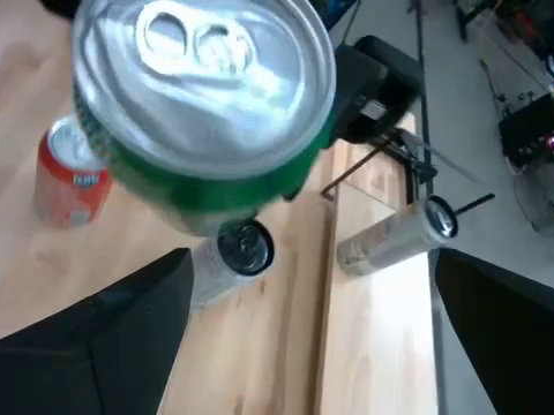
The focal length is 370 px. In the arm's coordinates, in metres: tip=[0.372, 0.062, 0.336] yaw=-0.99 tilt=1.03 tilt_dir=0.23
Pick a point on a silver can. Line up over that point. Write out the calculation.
Silver can: at (419, 229)
Going straight down, the gripper lands at: (128, 390)
Gap right in the image ≈ 0.243 m
Gap up in the image ≈ 0.160 m
Image right, in the arm's axes = (cos(yaw), sin(yaw)) = (cos(-0.99), sin(-0.99)) = (0.549, -0.836)
Image up, in the arm's axes = (-sin(yaw), cos(yaw)) = (0.836, 0.549)
Move = gap right × image right + gap up × image up = 0.243 × (0.549, -0.836) + 0.160 × (0.836, 0.549) = (0.267, -0.115) m
New position = tip + move = (0.372, 0.062) + (0.267, -0.115) = (0.639, -0.053) m
Distance to move = √(0.267² + (-0.115)²) = 0.291 m
Already lined up (within 0.02 m)? 0.291 ≥ 0.02, so no
